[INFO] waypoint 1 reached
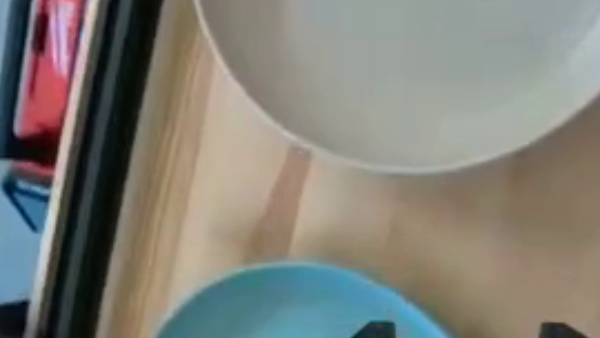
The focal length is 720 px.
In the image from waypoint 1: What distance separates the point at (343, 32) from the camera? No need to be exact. Estimated at 32 centimeters.
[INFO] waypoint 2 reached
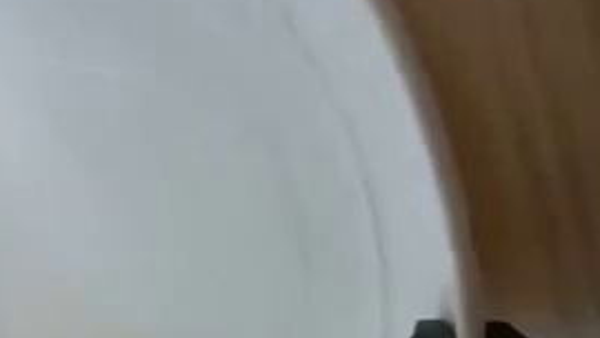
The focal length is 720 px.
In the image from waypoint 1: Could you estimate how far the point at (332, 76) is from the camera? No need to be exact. 32 centimeters.
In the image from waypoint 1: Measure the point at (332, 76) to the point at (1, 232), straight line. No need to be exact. I'd say 146 centimeters.
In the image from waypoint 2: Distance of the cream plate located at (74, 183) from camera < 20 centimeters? Yes.
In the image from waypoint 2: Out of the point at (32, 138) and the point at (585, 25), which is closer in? The point at (585, 25), by the look of it.
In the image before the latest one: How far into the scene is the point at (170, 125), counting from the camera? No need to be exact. Close to 36 centimeters.
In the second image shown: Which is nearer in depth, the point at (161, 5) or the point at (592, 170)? The point at (592, 170), I think.
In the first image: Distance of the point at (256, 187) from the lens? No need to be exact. Roughly 33 centimeters.
